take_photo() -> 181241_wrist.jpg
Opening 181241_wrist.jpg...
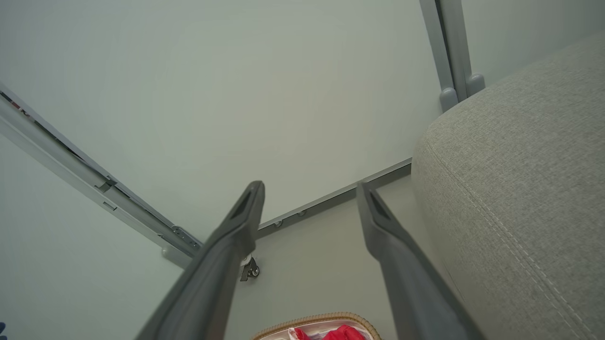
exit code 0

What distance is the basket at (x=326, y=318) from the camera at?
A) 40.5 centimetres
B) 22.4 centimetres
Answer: A)
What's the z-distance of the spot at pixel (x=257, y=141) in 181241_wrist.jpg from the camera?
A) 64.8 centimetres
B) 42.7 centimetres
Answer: A)
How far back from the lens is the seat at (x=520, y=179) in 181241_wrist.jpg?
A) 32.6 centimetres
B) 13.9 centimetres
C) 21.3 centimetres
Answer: C)
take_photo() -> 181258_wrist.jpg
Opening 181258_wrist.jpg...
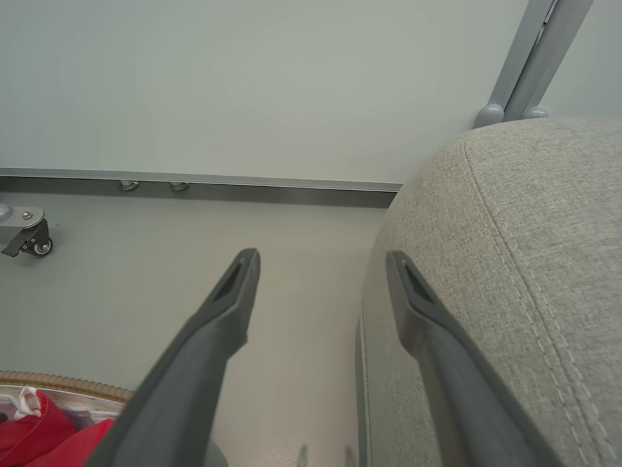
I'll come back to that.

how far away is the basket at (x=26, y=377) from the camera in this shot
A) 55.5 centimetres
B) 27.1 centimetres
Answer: B)
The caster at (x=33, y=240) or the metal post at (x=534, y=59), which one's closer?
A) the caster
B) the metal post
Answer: B)
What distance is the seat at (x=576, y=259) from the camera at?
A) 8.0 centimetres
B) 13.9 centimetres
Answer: B)
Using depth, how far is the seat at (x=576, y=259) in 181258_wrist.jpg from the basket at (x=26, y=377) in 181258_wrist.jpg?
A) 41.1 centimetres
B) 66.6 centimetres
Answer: A)
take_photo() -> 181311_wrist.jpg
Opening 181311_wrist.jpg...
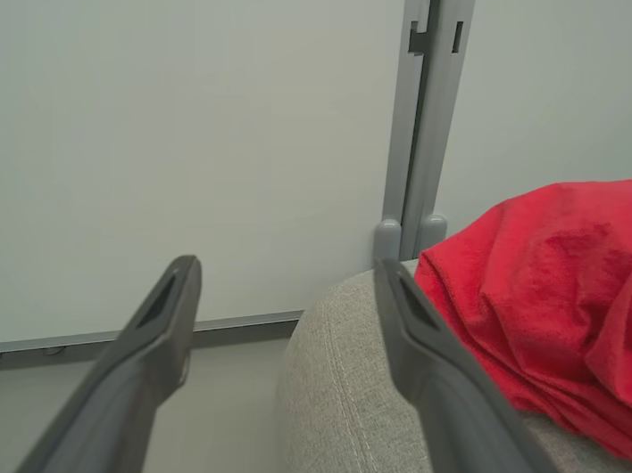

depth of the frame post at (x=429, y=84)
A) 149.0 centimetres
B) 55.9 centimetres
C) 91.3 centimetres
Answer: B)
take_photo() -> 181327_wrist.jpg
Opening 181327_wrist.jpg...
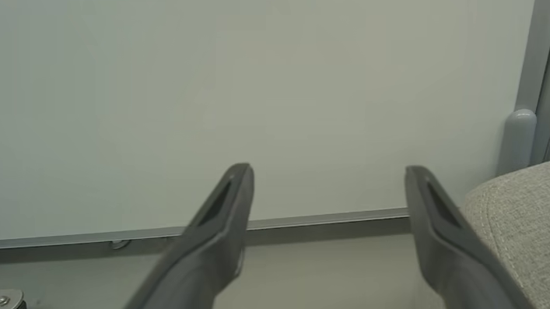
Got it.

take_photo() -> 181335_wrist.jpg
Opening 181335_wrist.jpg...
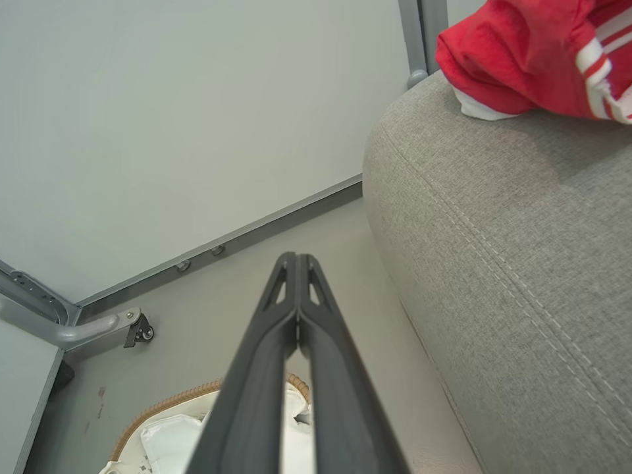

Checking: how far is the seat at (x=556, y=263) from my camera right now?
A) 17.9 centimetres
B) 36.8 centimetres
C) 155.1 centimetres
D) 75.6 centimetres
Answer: A)
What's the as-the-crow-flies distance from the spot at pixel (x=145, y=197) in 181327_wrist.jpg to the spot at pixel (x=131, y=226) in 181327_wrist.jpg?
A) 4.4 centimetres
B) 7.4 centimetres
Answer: B)
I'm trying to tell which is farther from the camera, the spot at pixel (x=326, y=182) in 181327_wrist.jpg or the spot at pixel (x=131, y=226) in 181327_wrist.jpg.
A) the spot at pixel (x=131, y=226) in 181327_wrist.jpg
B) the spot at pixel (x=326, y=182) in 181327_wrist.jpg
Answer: A)
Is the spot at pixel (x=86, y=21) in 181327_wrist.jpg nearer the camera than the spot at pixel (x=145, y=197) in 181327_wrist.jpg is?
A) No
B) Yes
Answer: B)
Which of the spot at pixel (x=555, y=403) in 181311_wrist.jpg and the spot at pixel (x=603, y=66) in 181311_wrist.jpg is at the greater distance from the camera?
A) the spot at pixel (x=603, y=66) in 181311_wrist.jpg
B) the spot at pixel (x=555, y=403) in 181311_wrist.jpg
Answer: A)
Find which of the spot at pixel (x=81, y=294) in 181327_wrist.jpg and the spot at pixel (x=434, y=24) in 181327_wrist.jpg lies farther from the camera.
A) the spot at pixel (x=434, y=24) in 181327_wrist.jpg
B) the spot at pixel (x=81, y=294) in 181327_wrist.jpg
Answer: B)
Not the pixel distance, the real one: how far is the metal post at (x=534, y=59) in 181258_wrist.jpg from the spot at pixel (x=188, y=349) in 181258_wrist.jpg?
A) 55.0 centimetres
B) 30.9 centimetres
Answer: A)
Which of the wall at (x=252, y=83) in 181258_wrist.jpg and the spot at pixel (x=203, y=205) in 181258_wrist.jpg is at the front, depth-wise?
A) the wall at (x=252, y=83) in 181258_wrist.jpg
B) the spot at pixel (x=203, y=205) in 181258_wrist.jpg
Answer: A)
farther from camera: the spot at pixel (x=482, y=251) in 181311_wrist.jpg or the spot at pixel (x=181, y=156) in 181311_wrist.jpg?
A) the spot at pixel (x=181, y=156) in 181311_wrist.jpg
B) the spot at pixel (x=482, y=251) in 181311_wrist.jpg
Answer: A)
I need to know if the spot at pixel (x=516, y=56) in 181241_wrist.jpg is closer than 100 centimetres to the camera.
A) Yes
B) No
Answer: A)
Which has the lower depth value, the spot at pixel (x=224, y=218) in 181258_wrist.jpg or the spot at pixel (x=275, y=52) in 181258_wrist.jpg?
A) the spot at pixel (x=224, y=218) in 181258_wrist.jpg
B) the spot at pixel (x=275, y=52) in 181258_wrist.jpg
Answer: B)
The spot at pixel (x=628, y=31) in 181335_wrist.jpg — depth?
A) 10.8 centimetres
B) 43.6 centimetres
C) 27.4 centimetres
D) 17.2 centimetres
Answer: D)
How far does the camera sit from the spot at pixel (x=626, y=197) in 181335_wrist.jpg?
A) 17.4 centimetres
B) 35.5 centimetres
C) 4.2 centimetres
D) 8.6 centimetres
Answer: A)
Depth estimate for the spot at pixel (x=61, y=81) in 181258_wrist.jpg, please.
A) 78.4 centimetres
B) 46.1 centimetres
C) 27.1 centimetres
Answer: B)
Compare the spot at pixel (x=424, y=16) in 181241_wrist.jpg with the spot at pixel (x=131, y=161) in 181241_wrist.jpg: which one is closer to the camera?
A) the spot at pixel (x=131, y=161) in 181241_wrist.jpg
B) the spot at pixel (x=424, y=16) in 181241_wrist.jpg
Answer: B)
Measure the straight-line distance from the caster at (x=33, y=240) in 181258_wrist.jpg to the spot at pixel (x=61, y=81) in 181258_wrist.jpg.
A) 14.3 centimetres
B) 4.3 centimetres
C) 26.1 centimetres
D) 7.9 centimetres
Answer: C)
